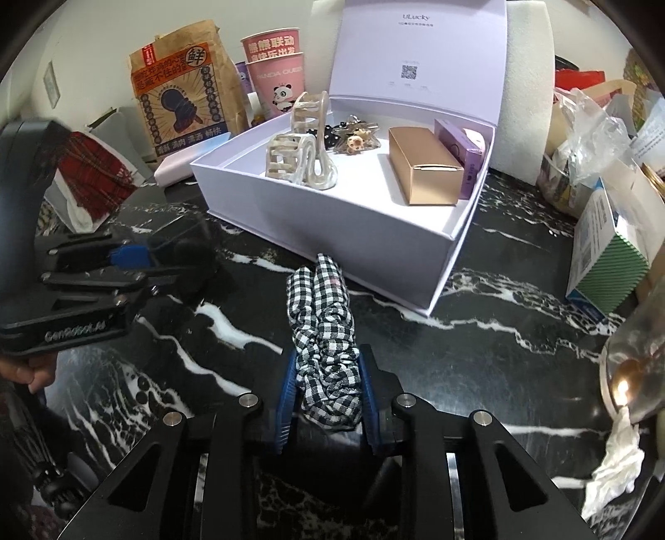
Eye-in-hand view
**Question:** Nearer to camera: the spot at pixel (394, 204), or the black-and-white gingham scrunchie at (324, 332)?
**Answer:** black-and-white gingham scrunchie at (324, 332)

**Question:** Am I right that the spot at pixel (418, 412) is closer to the camera than the spot at pixel (450, 373), or not?
**Answer:** Yes

**Question:** Could you figure out which of the spot at pixel (408, 260) and the spot at pixel (418, 314) is farther away?
**Answer:** spot at pixel (418, 314)

**Question:** Quick one: the spot at pixel (471, 91) or the spot at pixel (403, 428), which is farther out from the camera?
**Answer:** spot at pixel (471, 91)

